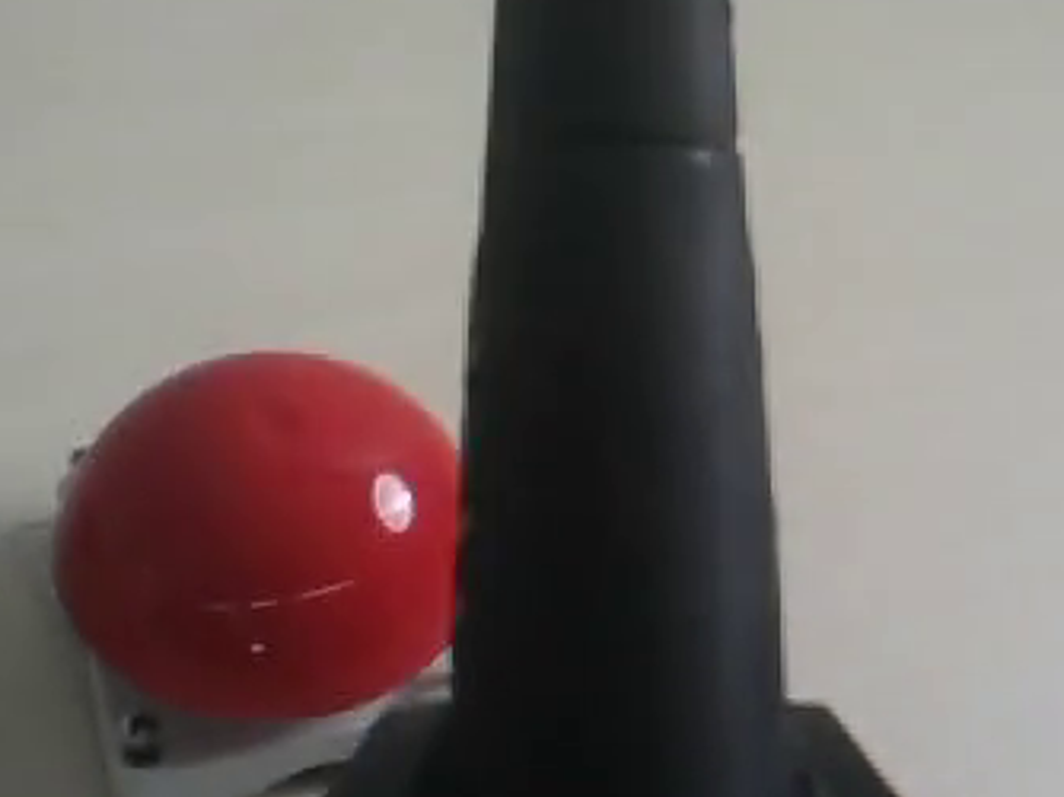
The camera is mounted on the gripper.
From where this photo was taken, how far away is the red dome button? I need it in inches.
around 12.3 inches
